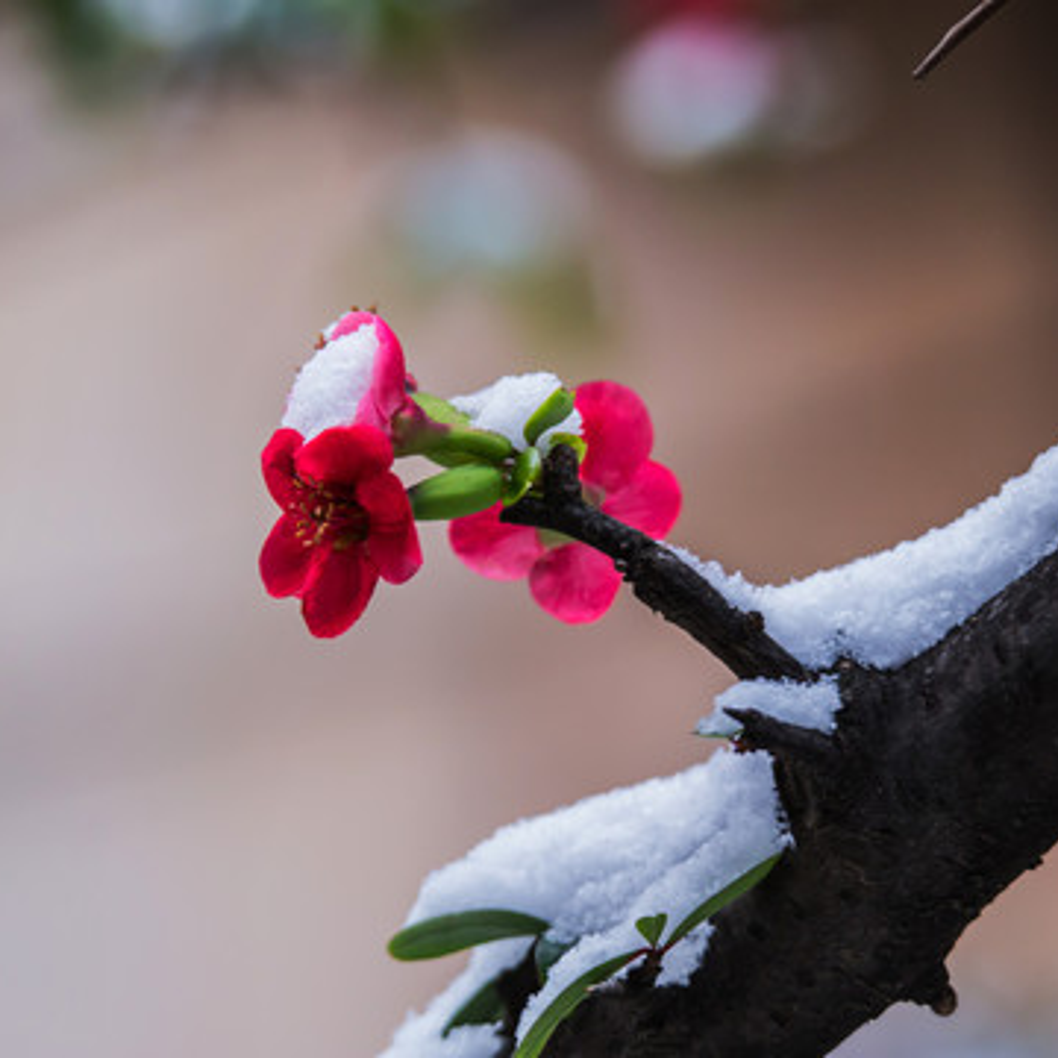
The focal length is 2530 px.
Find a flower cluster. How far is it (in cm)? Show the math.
Location: (468, 489)
Endpoints: (263, 474), (677, 486)
Size in pixels = √((677 − 263)² + (486 − 474)²) = 414 px
Physical size ≈ 6.8 cm
Depth = focal length × physical size / size in pixels = 2530 × 6.8 / 414 = 41.6 cm
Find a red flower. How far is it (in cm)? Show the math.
Location: (603, 486)
Endpoints: (527, 583), (650, 421)
Size in pixels = √((650 − 527)² + (583 − 421)²) = 203 px
Physical size ≈ 3.6 cm
Depth = focal length × physical size / size in pixels = 2530 × 3.6 / 203 = 44.9 cm
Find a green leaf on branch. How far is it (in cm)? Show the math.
Location: (462, 933)
Endpoints: (389, 944), (548, 924)
Size in pixels = √((548 − 389)² + (944 − 924)²) = 160 px
Physical size ≈ 2.9 cm
Depth = focal length × physical size / size in pixels = 2530 × 2.9 / 160 = 45.9 cm
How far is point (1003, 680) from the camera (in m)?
0.392
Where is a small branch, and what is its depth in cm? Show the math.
Location: (656, 574)
Endpoints: (545, 489), (812, 677)
Size in pixels = √((812 − 545)² + (677 − 489)²) = 327 px
Physical size ≈ 5.2 cm
Depth = focal length × physical size / size in pixels = 2530 × 5.2 / 327 = 40.2 cm
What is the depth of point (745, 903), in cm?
42.4
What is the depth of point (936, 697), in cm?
40.0
